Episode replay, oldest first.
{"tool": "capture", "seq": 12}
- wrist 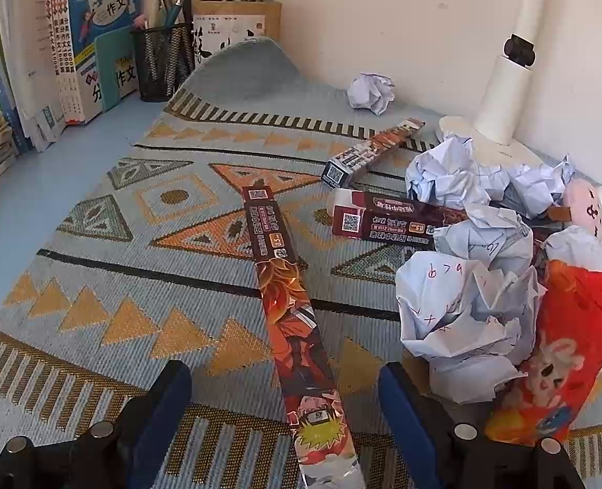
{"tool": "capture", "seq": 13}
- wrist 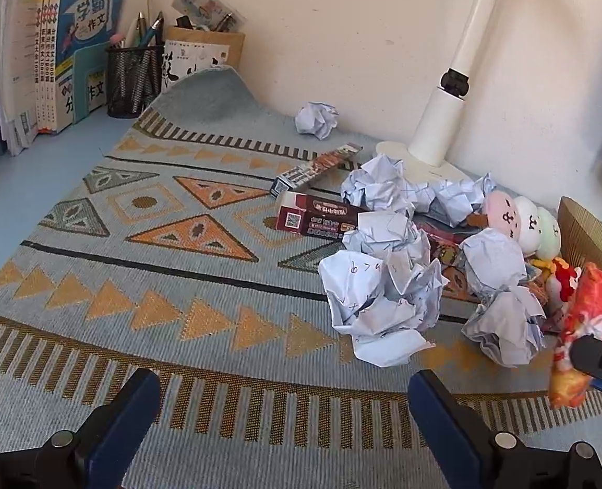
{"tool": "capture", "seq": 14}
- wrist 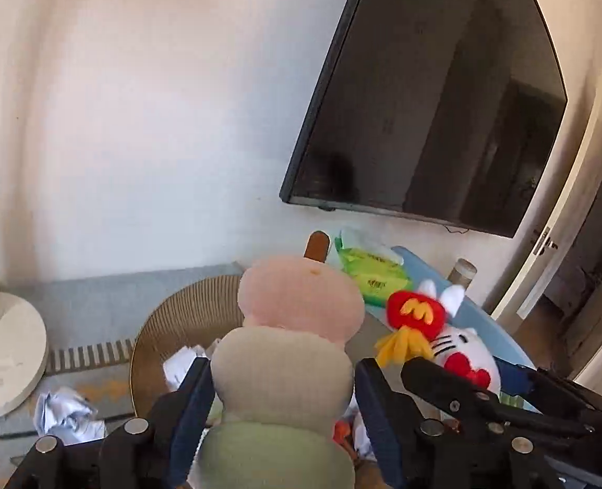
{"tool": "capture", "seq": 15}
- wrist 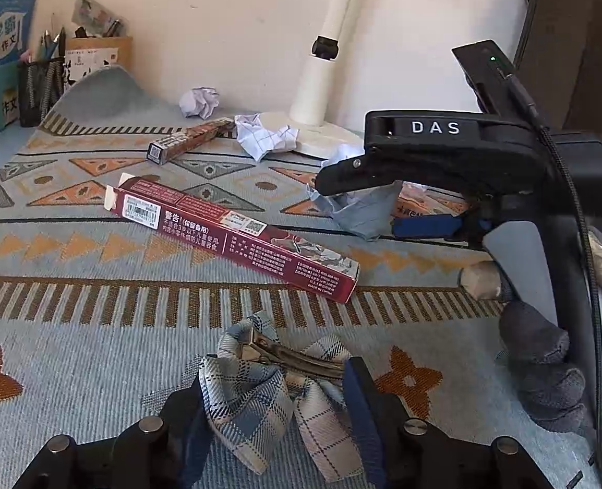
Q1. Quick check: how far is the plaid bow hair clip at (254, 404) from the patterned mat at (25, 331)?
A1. Around 11 cm.

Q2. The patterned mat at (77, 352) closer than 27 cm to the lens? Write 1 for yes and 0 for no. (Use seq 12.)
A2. 1

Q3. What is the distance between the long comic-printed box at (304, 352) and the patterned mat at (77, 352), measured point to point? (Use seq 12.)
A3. Around 10 cm.

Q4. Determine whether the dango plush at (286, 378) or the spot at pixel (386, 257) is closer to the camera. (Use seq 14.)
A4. The dango plush at (286, 378).

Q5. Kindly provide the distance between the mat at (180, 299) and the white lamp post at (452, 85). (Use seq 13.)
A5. Around 38 cm.

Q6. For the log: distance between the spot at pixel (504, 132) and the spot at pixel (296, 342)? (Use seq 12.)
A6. Around 34 cm.

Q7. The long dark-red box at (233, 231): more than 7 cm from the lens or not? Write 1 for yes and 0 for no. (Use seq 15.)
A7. 1

